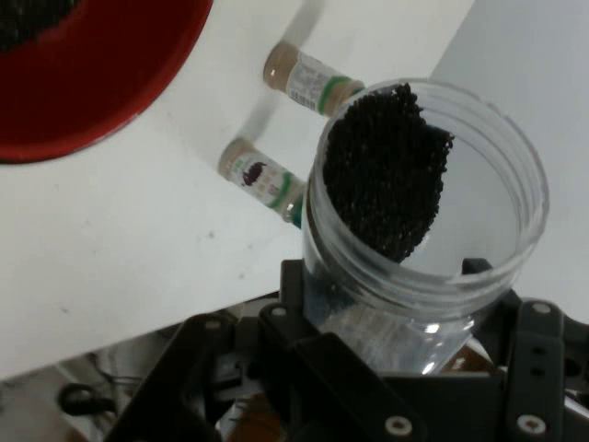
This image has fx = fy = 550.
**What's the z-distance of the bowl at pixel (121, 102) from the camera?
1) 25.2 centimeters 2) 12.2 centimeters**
1)

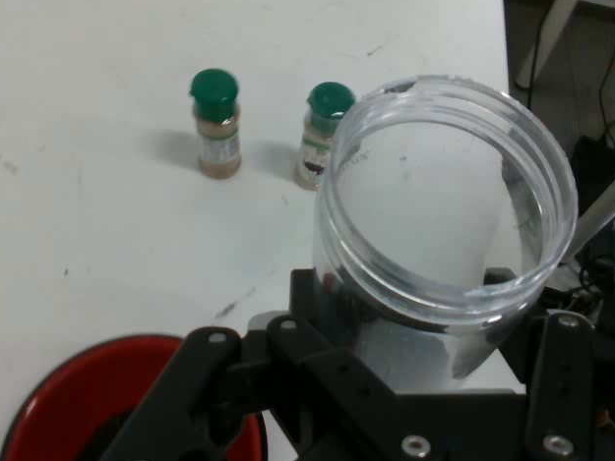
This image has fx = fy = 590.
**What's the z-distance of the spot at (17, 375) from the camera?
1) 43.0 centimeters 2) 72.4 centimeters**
1)

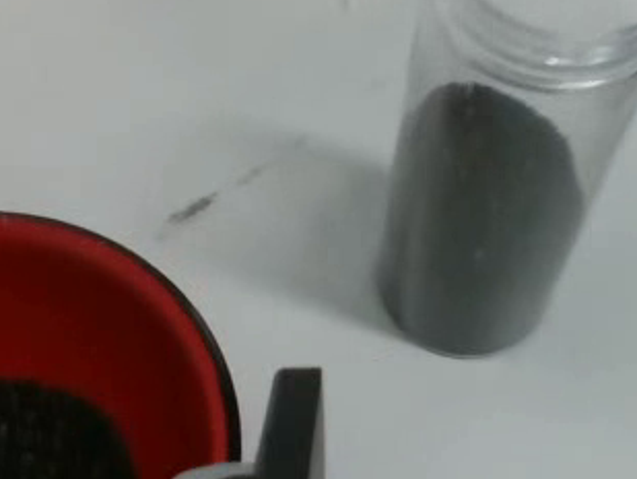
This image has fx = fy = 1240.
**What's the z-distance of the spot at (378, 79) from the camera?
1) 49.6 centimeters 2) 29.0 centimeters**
1)

